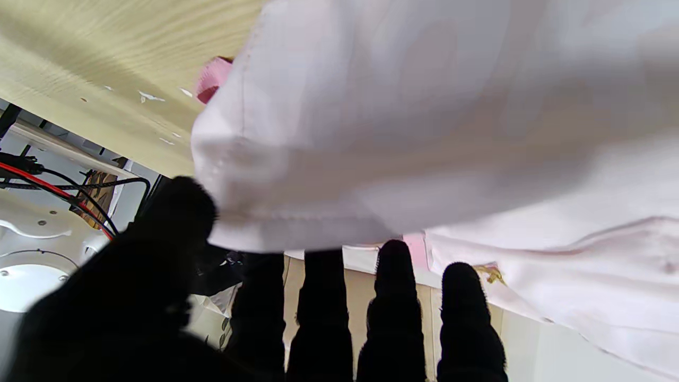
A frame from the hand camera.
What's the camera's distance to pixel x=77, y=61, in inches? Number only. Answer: 11.5
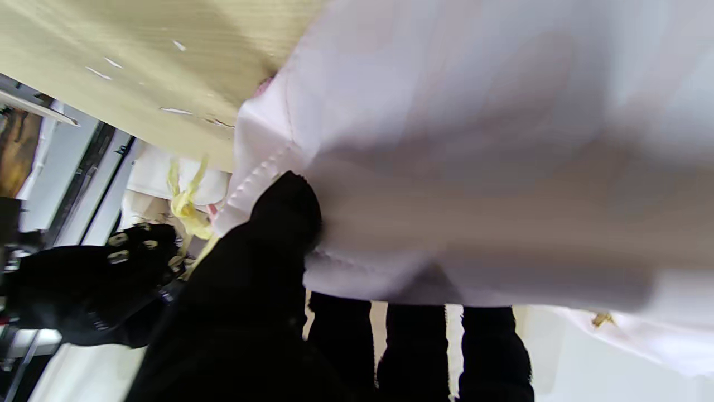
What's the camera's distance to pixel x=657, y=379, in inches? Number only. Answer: 15.3
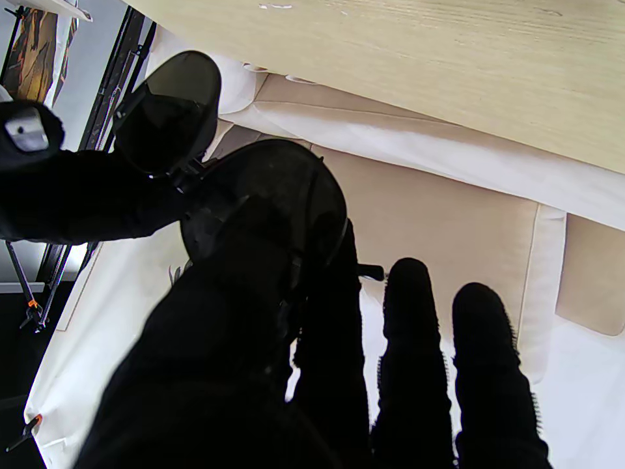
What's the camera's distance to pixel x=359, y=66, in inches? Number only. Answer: 19.4
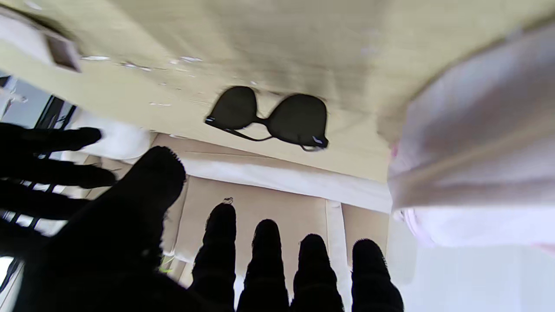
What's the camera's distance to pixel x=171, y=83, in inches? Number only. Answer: 14.2
